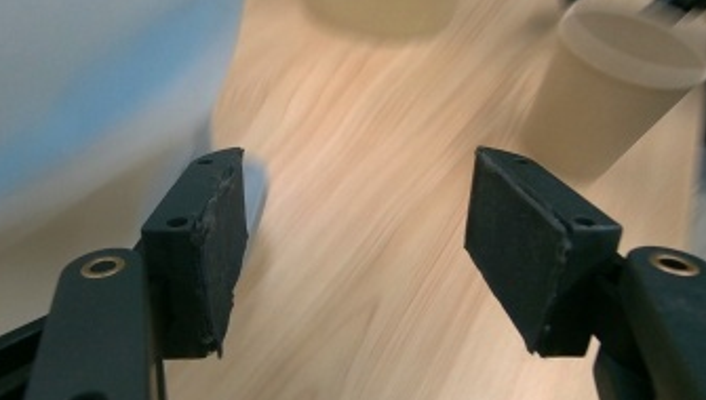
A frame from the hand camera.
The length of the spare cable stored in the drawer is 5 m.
- Looking at this photo, what's the depth of the paper cup at (x=624, y=78) in centimetres?
- 22.4 centimeters
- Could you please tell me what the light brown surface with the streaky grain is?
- It is a wood-grain tabletop.
- What's the as-the-crow-flies distance from point (x=618, y=24) to the paper cup at (x=624, y=78) in centimetres?
- 6.3 centimeters
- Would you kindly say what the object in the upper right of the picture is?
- A tan cup
- depth from camera for point (x=464, y=184)
Answer in centimetres.
- 27.2 centimeters
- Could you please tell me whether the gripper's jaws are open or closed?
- The gripper's jaws are open, with a gap between them.
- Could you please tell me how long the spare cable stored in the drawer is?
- The spare cable stored in the drawer is 5 m long.
